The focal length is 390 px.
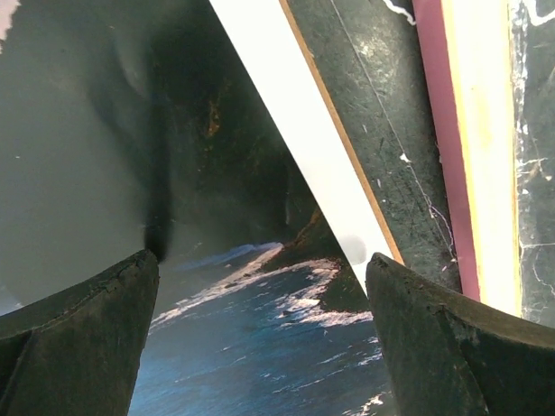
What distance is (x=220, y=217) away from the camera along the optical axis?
0.462 feet

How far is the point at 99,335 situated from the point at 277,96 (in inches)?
3.26

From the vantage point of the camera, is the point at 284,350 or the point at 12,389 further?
the point at 284,350

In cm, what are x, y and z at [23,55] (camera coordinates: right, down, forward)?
(-7.1, -4.2, 10.6)

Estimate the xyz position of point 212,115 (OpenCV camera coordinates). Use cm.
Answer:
(-2.0, -2.9, 12.0)

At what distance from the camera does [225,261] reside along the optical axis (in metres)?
0.15

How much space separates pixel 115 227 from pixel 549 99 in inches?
6.15

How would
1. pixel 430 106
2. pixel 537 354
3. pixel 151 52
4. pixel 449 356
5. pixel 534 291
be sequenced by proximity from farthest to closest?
1. pixel 534 291
2. pixel 430 106
3. pixel 151 52
4. pixel 449 356
5. pixel 537 354

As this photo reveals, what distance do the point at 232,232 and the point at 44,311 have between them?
0.07m

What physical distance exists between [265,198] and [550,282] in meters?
0.14

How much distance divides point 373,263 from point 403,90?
6.0 centimetres

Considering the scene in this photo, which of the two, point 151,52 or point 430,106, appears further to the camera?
point 430,106

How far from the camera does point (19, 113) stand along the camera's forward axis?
0.11m

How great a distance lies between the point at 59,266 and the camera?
5.79 inches

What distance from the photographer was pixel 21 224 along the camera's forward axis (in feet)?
0.44

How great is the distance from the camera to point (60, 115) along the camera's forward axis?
11.6 centimetres

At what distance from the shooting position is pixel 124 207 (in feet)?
0.44

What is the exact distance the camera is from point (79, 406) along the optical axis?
0.09 metres

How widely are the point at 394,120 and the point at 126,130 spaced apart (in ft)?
0.28

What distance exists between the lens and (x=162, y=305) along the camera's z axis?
0.16 m

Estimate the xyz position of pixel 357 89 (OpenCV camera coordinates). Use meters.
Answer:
(0.025, -0.037, 0.124)

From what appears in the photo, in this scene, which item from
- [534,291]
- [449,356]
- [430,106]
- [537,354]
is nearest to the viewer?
[537,354]

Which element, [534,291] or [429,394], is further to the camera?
[534,291]
